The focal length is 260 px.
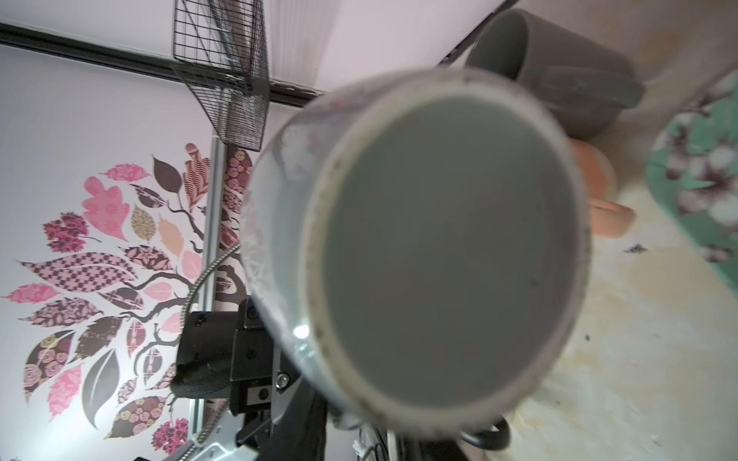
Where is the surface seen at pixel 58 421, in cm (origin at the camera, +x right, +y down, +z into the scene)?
(-65.9, 42.0, 57.0)

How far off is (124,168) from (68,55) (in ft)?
0.802

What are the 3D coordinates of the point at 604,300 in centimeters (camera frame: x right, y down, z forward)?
(20.9, 6.5, 21.9)

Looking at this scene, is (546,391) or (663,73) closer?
(663,73)

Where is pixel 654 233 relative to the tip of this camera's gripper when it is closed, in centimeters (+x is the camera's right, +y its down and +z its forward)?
(22.1, -4.0, 9.8)

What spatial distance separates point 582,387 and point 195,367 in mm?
333

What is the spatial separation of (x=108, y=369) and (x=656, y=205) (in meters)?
0.952

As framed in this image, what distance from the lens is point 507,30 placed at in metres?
0.217

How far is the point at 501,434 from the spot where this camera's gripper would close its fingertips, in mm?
238

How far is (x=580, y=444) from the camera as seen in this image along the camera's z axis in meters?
0.227

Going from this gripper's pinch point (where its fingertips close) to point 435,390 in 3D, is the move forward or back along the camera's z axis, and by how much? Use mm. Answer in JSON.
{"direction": "back", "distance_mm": 46}

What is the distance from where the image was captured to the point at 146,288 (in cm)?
61.5

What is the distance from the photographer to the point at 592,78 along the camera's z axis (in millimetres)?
162

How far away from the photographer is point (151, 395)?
24.29 inches

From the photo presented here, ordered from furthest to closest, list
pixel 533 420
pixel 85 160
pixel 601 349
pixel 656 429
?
pixel 85 160 → pixel 533 420 → pixel 601 349 → pixel 656 429

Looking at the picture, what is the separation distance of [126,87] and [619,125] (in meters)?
0.884

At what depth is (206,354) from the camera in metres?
0.212

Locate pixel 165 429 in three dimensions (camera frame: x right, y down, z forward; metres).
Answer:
(-0.464, 0.478, 0.624)

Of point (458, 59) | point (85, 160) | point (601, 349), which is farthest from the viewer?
point (85, 160)

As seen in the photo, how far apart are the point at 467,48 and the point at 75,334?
3.204 feet

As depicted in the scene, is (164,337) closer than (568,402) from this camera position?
No

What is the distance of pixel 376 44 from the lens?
20.29 inches

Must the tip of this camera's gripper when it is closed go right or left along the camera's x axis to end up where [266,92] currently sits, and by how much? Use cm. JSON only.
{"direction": "left", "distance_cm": 21.8}

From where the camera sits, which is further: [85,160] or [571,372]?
[85,160]

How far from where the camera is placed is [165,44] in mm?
568

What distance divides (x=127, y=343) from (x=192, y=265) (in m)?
0.214

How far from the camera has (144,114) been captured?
61.7cm
